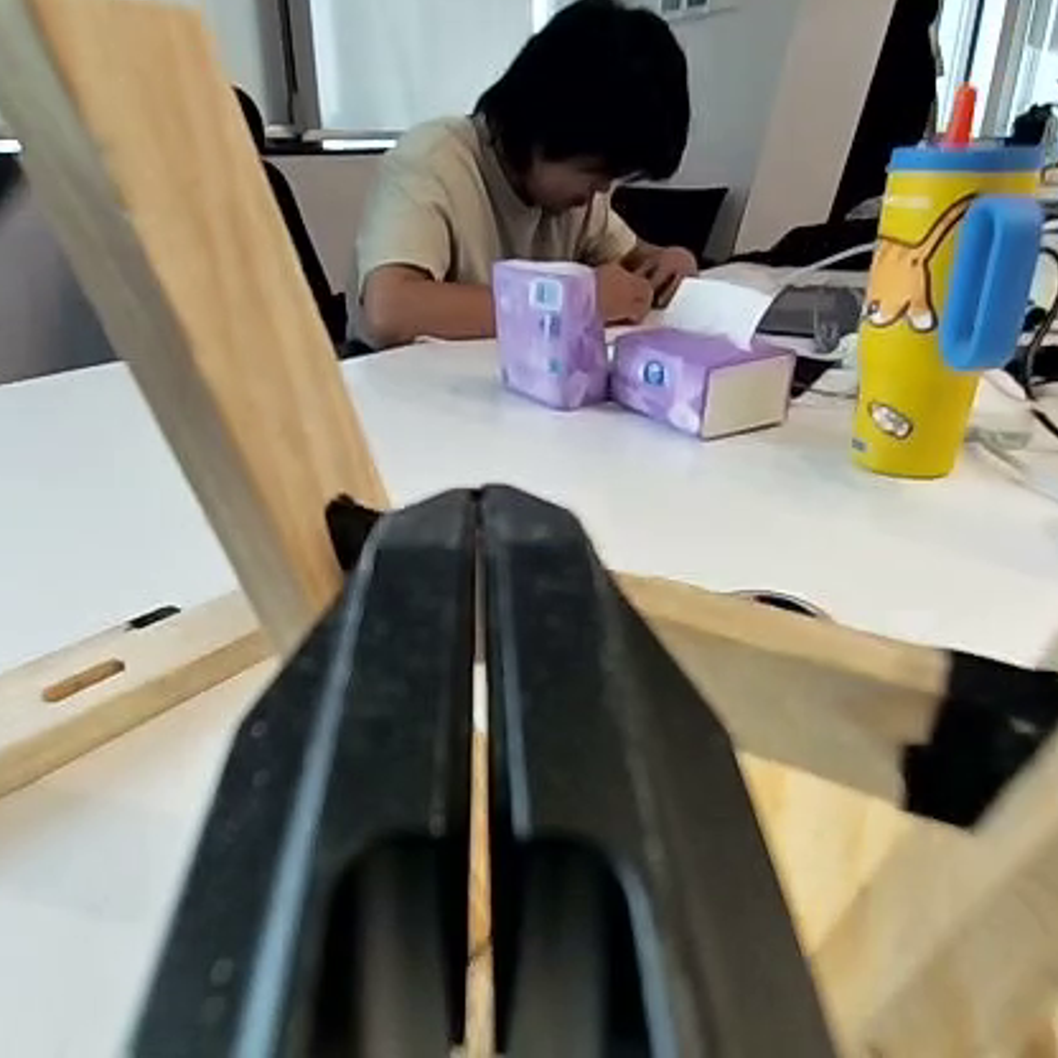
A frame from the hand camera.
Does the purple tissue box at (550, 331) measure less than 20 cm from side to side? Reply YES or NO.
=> YES
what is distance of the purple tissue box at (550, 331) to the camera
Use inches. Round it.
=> 26 in
